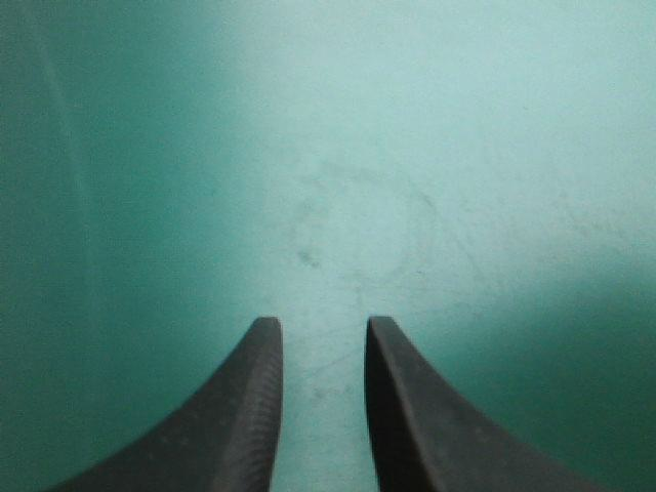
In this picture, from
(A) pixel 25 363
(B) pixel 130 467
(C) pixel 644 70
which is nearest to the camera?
(B) pixel 130 467

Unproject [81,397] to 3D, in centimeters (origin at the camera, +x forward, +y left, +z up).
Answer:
(25.8, 12.2, -8.9)

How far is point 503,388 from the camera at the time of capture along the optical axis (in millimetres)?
300

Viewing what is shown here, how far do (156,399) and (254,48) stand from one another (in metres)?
0.228

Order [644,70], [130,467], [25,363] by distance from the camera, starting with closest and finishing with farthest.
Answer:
[130,467] → [25,363] → [644,70]

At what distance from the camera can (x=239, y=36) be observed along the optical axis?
0.346 metres

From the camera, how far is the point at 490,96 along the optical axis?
0.369 m

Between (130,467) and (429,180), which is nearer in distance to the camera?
(130,467)

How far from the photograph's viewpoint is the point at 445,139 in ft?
1.149

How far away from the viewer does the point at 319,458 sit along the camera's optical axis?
0.270 metres

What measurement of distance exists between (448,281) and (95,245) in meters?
0.209

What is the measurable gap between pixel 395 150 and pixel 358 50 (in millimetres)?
80

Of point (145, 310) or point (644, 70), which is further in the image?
point (644, 70)

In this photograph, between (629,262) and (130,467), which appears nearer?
(130,467)

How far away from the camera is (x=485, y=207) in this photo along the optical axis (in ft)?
1.110

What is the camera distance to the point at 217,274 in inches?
11.47

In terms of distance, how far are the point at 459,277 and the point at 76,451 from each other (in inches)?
9.07

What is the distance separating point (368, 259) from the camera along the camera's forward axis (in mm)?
311

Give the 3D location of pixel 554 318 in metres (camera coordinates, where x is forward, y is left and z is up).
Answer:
(0.321, -0.145, -0.061)

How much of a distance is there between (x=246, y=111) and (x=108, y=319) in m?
0.151

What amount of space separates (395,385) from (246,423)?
2.6cm

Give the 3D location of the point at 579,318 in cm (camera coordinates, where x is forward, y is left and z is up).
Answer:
(32.4, -16.2, -6.2)

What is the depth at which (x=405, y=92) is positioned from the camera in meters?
0.357
